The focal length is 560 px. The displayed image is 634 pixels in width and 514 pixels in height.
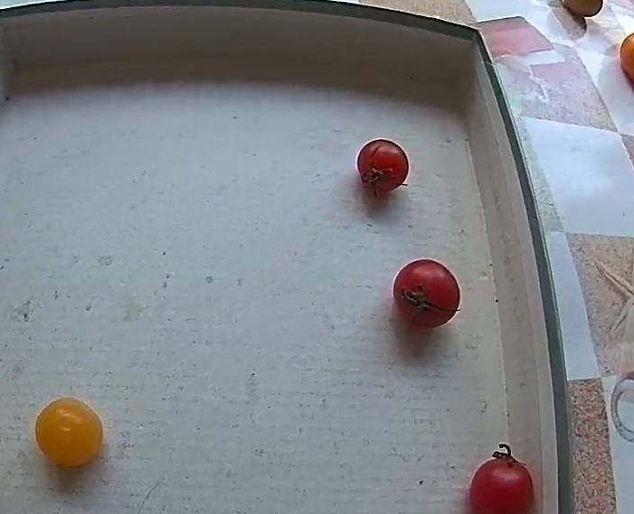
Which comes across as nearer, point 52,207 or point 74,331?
point 74,331

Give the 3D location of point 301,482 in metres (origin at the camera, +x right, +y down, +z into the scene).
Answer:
(-0.004, 0.069, 0.163)

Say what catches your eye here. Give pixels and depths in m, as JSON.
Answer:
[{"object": "shallow white grainy tray", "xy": [242, 12], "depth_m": 0.218}]

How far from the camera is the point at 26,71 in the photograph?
221 millimetres

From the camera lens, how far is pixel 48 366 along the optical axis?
0.544ft

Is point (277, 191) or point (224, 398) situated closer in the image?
point (224, 398)

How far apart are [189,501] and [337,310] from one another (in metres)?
0.080

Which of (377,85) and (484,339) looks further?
(377,85)

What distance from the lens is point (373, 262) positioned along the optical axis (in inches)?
7.93

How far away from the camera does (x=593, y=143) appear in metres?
0.260

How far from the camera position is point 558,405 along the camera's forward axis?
0.160 metres

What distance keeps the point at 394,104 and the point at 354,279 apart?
90 mm

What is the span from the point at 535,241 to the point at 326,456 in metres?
0.101

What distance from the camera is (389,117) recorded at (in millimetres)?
235

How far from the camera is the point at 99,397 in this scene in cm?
16.4

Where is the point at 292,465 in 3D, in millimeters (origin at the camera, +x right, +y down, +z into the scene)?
(-7, 64, 165)

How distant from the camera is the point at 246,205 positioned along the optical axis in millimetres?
203

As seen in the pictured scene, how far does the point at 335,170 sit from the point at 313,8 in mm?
72
